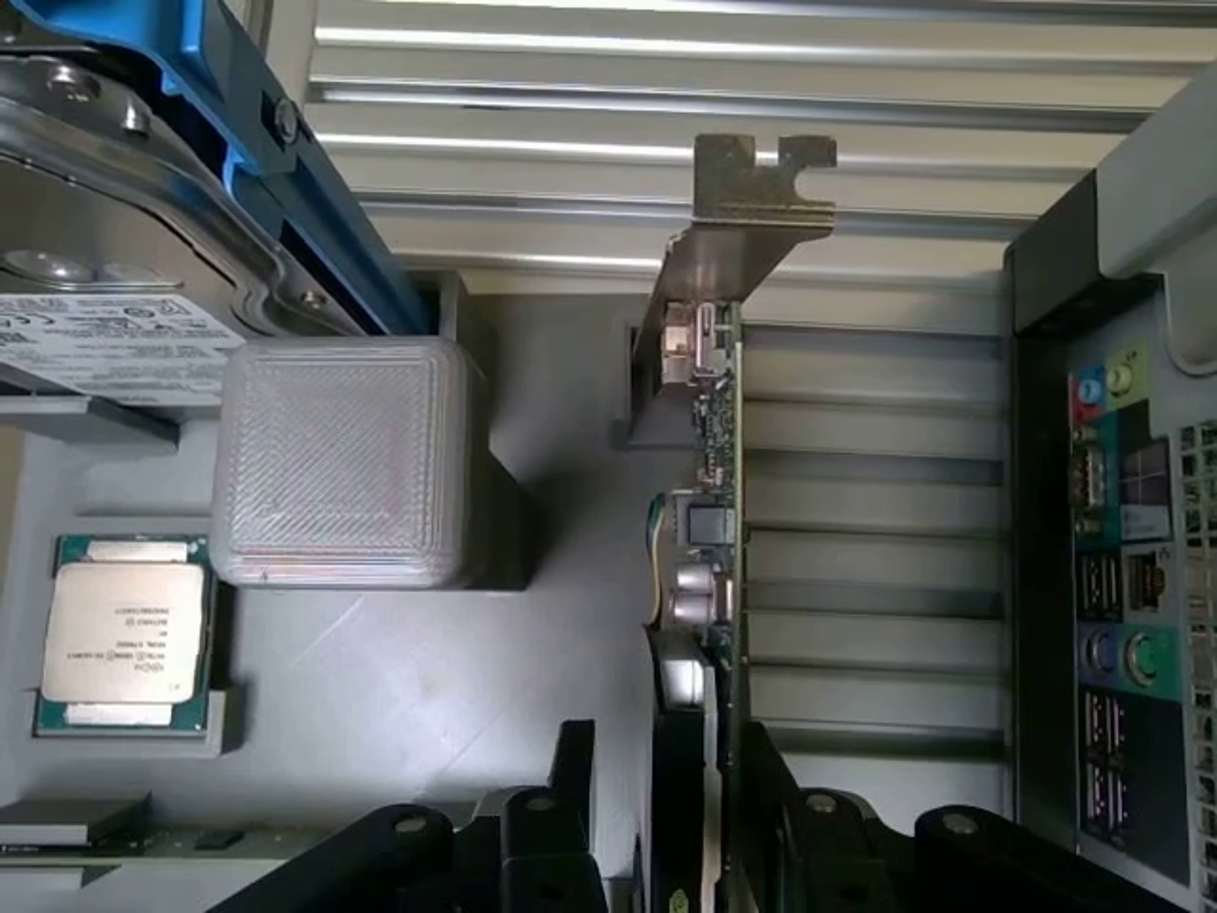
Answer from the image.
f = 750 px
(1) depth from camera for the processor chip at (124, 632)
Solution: approx. 20.3cm
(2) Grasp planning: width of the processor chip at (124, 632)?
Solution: approx. 4.3cm
